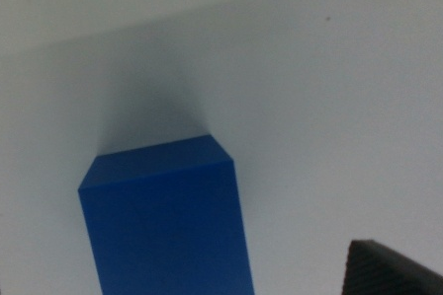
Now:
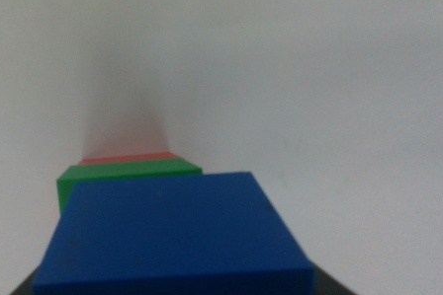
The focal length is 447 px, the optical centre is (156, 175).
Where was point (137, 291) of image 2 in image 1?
moved
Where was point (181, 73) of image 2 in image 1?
out of view
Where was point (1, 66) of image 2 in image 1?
out of view
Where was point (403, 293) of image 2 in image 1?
out of view
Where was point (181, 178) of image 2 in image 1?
moved
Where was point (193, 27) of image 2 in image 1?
out of view
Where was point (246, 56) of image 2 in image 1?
out of view
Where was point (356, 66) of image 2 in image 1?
out of view
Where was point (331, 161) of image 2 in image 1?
out of view
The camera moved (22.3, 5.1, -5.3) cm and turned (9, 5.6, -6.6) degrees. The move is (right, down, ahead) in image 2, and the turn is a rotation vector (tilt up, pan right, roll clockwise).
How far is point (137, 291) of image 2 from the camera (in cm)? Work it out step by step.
Same point in image 1: it moved, so can't triangulate
Depth by eye ≈ 8.2 cm
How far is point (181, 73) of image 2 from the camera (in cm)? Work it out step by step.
Same point in image 1: out of view, so can't triangulate
Depth by eye ≈ 25.3 cm
